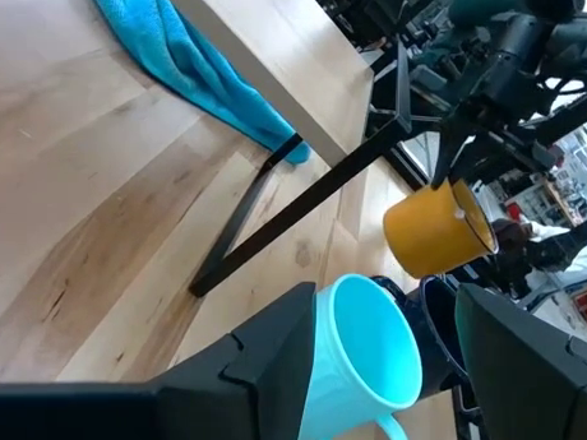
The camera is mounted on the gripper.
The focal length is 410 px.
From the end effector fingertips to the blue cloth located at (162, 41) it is 39.2 cm.
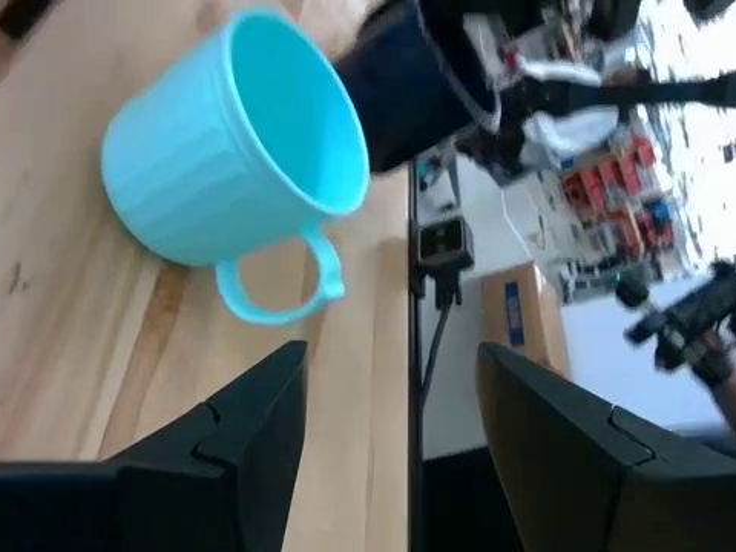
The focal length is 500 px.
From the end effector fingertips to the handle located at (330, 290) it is 9.5 cm.
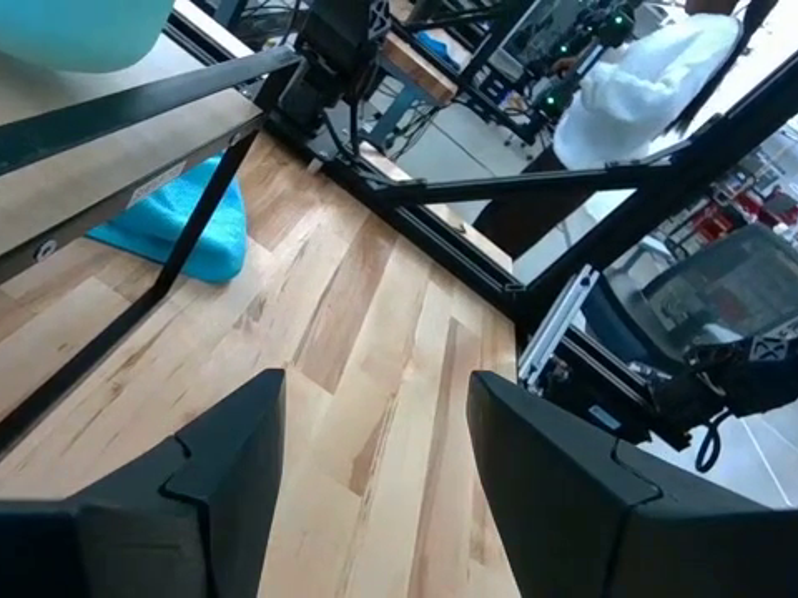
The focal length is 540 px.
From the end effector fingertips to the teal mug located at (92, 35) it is 14.1 cm.
